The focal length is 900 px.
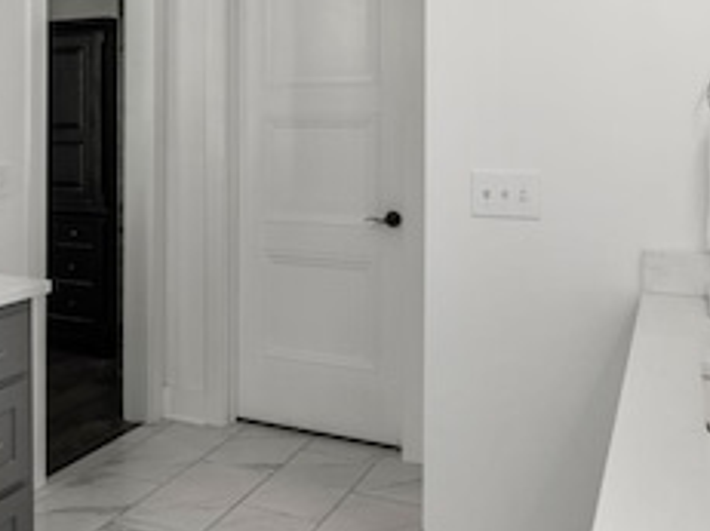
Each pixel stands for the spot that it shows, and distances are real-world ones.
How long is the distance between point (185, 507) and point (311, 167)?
146cm

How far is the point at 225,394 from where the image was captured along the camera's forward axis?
3.99 metres

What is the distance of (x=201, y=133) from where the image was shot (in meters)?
3.80

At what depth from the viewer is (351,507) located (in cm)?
328

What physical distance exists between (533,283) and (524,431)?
0.39 m

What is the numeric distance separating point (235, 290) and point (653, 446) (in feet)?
9.18

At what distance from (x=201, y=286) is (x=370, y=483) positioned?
3.46ft

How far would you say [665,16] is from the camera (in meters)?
2.37

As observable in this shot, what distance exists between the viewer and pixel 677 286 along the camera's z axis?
2.43 metres

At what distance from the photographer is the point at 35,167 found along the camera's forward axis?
9.86ft

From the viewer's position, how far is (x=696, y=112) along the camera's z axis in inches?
93.5

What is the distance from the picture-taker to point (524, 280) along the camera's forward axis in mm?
2542

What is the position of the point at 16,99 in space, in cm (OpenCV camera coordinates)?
(-115, -56, 287)

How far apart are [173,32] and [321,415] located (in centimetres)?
175

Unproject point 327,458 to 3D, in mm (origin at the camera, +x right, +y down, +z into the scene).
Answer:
(-141, 741, 3717)

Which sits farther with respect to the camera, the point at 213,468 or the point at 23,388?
the point at 213,468

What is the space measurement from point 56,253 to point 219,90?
5.45ft

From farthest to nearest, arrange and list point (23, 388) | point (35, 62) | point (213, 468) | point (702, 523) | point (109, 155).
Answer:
point (109, 155)
point (213, 468)
point (35, 62)
point (23, 388)
point (702, 523)

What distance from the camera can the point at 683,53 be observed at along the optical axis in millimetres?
2368

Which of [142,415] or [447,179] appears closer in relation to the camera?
[447,179]

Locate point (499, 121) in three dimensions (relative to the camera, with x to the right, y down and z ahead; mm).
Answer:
(365, -395, 2498)

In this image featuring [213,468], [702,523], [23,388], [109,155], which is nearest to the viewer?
[702,523]
